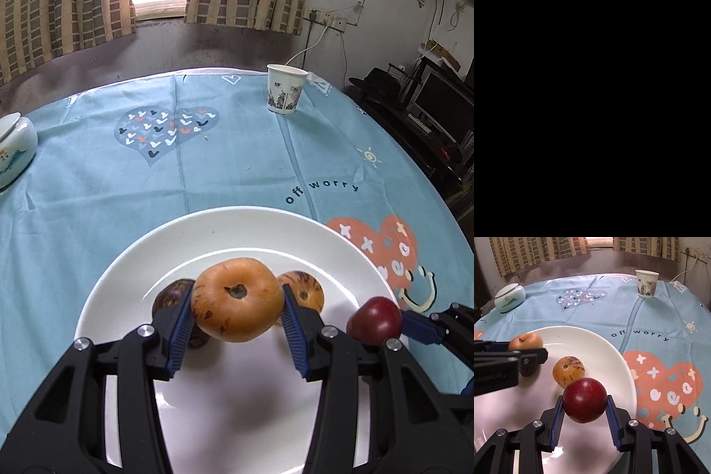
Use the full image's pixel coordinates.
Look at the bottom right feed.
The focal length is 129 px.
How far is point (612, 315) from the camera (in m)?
0.275
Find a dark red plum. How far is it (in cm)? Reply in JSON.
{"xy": [585, 402], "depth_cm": 9.6}
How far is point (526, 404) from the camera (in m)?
0.170
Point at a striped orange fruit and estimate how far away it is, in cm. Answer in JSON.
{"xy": [569, 371], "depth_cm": 15.4}
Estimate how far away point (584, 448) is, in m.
0.126
